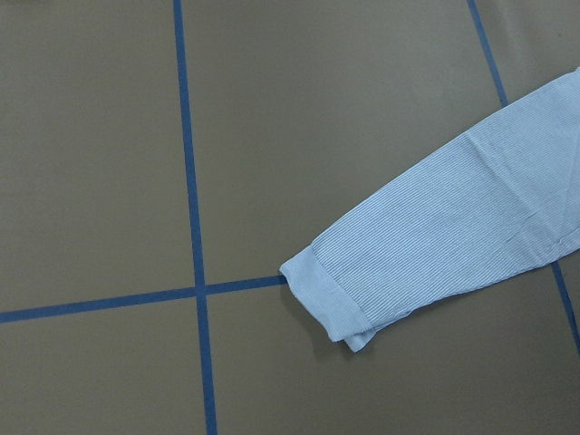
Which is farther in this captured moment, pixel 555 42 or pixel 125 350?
pixel 555 42

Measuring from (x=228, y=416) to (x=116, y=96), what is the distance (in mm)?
366

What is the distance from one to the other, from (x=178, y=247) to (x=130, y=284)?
0.06 m

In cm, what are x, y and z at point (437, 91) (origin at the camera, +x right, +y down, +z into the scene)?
(18.7, -16.3, 53.6)

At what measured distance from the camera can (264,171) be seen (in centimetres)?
47.7

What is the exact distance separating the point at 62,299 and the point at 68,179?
126 millimetres

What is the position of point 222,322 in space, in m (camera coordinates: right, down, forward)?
(-0.069, 0.103, 0.426)

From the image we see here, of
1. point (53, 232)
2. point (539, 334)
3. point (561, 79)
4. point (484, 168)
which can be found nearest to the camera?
point (53, 232)

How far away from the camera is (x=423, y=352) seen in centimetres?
44.2

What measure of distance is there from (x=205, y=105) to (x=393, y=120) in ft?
0.75

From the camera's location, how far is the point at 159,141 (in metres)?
0.47

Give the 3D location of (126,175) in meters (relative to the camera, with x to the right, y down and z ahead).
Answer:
(-0.178, -0.048, 0.456)

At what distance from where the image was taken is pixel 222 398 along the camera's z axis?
1.332 feet

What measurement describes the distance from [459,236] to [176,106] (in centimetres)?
35.9

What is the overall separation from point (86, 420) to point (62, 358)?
61mm

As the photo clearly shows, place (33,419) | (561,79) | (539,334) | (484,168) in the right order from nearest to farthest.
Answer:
1. (33,419)
2. (539,334)
3. (484,168)
4. (561,79)

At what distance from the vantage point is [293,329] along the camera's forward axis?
0.43 metres

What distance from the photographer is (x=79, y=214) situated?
43.9 cm

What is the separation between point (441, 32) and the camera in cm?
56.4

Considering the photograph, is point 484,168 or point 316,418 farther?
point 484,168

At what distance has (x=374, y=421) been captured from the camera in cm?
41.6

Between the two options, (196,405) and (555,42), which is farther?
(555,42)

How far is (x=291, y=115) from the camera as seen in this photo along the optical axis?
0.50 m
